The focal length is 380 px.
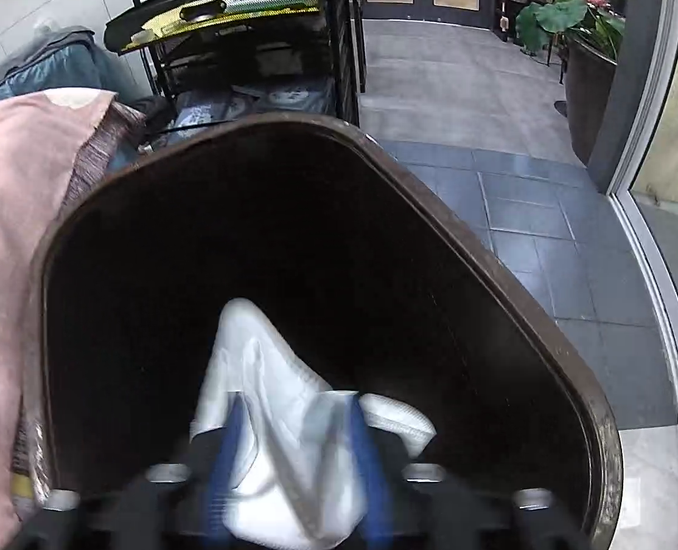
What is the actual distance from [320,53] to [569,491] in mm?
688

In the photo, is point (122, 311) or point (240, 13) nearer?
point (122, 311)

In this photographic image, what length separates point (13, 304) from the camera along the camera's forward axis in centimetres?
14.6

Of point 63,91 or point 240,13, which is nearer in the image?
point 63,91

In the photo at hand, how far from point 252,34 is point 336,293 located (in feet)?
1.702

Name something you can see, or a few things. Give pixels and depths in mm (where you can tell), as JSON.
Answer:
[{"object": "trash bin", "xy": [509, 284], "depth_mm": 144}, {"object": "black wire trolley", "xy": [248, 41]}, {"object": "white face mask", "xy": [284, 405], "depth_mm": 128}]

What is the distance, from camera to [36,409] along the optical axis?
0.109 meters

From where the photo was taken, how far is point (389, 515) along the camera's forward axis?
6.6 cm

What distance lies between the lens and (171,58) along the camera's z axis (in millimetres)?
584

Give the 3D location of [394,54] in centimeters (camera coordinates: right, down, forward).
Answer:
(46.2, -168.8, 248.8)

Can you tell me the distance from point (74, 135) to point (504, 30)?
3981 mm

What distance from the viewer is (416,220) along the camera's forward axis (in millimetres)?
181

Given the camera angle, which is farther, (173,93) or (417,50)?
(417,50)

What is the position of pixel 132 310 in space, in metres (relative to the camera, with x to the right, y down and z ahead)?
(-0.155, 0.024, 0.252)

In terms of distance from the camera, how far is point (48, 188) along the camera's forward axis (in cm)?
20.7

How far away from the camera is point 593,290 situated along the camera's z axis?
91.6 centimetres

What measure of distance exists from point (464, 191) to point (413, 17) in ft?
10.595

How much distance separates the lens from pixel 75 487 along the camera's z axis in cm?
10.3
